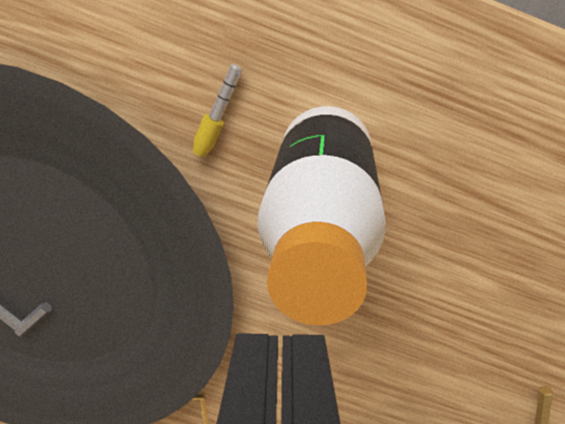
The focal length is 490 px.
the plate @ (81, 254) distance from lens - 297 millimetres
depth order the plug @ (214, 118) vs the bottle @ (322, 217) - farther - the plug
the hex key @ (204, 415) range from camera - 349 millimetres
